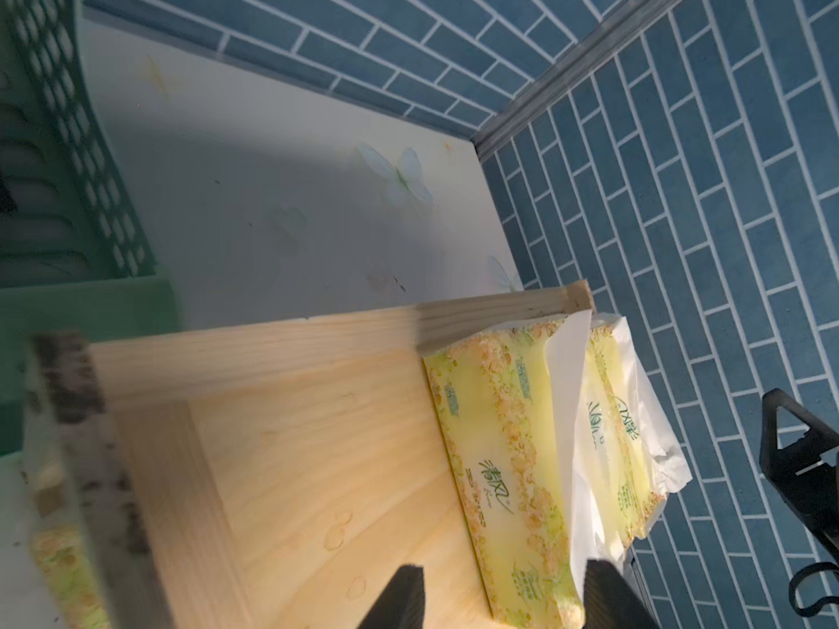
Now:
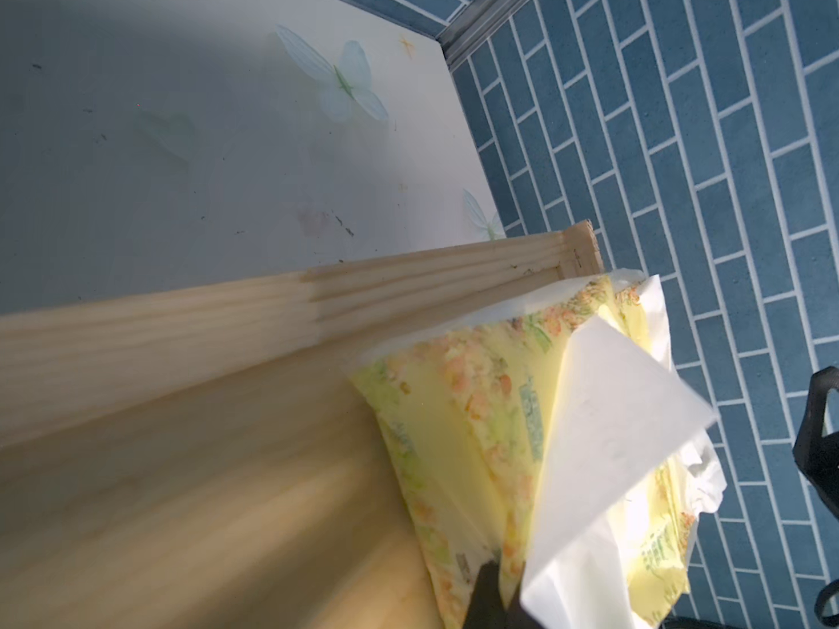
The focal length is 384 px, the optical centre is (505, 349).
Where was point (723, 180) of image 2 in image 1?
[706, 247]
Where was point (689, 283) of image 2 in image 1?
[683, 331]
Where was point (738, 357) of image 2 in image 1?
[732, 396]
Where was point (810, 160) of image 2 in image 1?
[776, 230]
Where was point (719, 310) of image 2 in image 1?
[712, 355]
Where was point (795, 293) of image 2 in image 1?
[775, 340]
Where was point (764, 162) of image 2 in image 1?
[739, 232]
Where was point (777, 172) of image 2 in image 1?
[750, 240]
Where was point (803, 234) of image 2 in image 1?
[776, 290]
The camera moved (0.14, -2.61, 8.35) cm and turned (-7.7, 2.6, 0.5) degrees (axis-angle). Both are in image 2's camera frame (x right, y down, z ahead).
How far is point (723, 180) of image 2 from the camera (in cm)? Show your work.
In image 1: (706, 247)
Lens distortion: small, but non-square pixels can throw off triangulation
Depth by eye ≈ 47.7 cm
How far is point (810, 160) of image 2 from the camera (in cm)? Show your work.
In image 1: (776, 230)
Lens distortion: small, but non-square pixels can throw off triangulation
Depth by eye ≈ 43.2 cm
